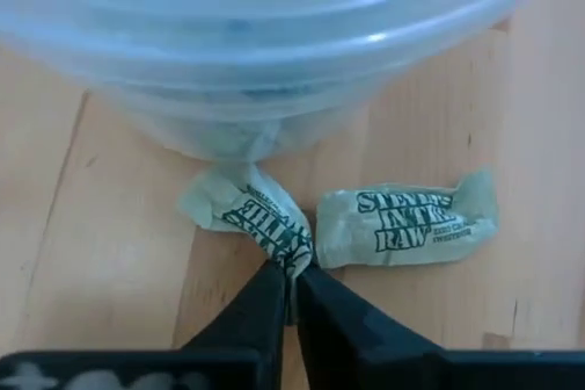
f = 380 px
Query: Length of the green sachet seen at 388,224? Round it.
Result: Roughly 0.05 m
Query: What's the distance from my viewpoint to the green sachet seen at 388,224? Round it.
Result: Roughly 0.10 m
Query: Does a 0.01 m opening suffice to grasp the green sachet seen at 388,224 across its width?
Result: No
